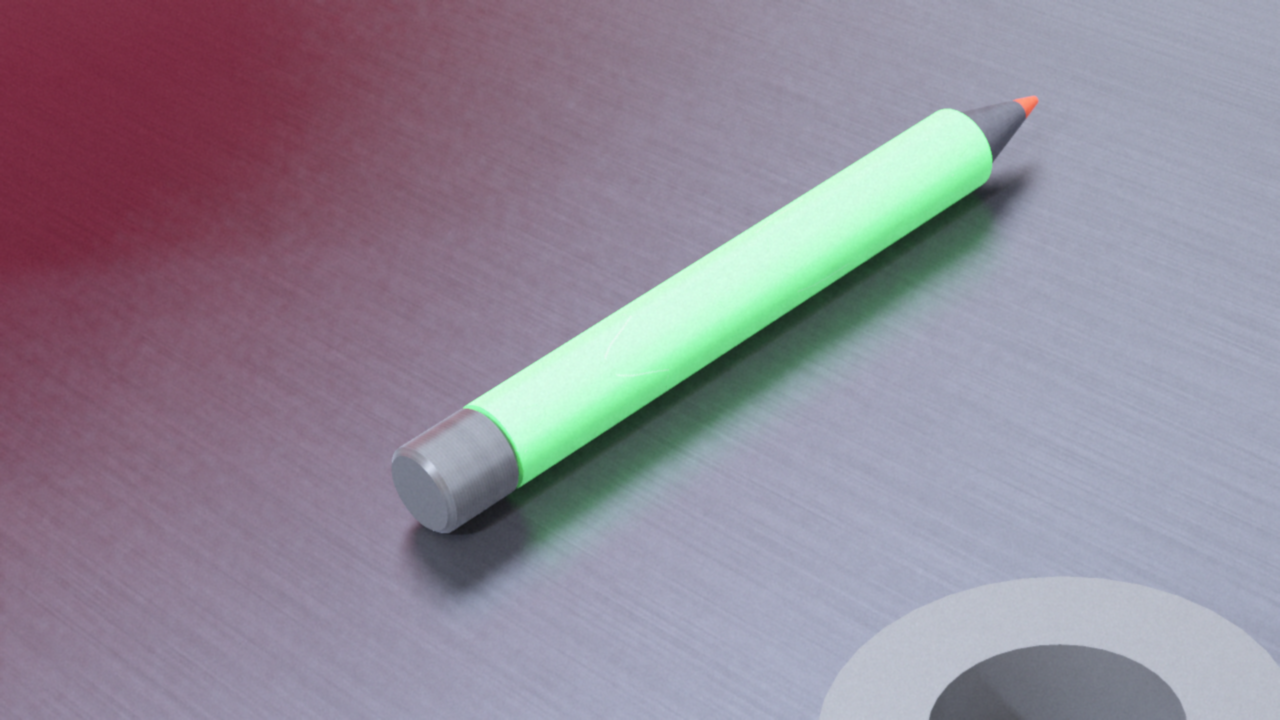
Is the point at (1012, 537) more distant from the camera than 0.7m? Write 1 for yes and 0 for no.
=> 0
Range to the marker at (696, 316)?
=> roughly 0.441m
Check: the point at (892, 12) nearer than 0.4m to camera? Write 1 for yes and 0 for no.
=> 0
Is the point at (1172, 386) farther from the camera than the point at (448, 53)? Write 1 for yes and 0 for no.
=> 0
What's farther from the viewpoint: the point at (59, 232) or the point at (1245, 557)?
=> the point at (59, 232)
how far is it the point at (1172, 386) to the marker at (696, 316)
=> roughly 0.076m
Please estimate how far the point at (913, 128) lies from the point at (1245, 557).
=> roughly 0.115m
